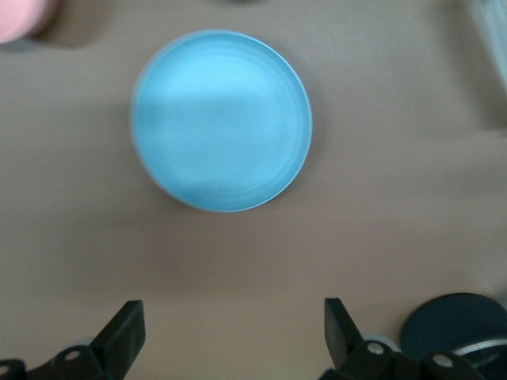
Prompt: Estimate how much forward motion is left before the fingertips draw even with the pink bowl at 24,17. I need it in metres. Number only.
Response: 0.163

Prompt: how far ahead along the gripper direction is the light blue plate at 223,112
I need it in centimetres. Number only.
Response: 20.6

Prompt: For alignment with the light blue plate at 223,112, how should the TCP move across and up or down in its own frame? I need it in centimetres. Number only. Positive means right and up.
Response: -2.5, 12.7

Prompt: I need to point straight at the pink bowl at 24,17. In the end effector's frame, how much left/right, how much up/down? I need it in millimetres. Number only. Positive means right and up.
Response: -215, 213

